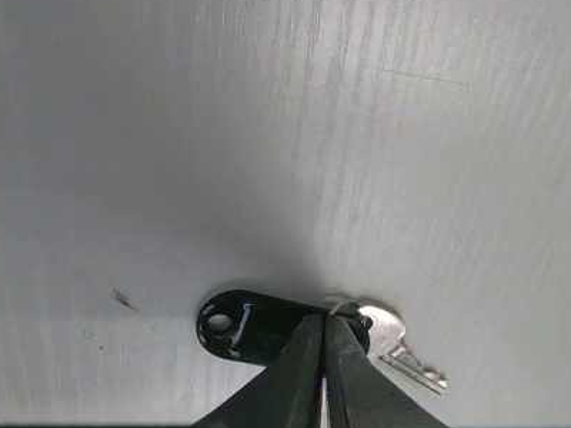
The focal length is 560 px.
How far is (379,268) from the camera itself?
0.498ft

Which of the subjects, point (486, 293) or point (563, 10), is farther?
point (486, 293)

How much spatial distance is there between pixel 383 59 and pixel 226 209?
0.049m

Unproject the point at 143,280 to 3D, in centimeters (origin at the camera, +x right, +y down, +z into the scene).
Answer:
(-3.5, 1.6, 14.0)

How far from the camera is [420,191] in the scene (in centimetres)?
14.3

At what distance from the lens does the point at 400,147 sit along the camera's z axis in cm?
13.6

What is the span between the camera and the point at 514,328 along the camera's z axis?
173 mm

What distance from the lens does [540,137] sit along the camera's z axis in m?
0.142

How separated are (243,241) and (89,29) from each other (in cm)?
5.7

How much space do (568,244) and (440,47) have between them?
76mm

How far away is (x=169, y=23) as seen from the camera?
0.114 meters

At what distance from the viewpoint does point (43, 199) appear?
12.6 cm

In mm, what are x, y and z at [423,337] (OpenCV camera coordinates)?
(42, 38, 167)

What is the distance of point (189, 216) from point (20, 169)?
0.119 feet

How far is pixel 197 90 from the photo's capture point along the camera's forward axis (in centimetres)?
12.1

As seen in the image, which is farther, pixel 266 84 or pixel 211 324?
pixel 211 324

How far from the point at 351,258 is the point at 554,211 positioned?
60mm

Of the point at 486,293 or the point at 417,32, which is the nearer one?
the point at 417,32

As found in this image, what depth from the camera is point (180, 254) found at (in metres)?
0.138

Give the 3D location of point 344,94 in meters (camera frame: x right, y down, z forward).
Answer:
(0.013, -0.026, 0.127)

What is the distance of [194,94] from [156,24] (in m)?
0.015
